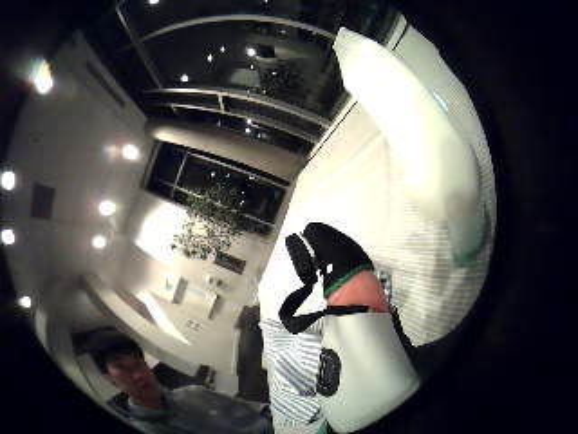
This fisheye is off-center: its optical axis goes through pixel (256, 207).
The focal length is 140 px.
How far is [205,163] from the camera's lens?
341.8cm

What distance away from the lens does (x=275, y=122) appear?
231.3 cm

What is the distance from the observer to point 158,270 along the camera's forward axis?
2858mm

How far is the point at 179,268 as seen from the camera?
2852 millimetres

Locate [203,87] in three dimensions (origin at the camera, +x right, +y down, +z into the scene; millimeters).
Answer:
(-837, -1885, 1671)

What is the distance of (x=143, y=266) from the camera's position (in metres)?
2.849

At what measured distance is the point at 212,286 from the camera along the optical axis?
2.826 m

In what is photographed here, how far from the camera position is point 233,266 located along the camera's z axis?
2.931 meters

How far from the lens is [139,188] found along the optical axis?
313.5 centimetres

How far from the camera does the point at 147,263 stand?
9.418ft
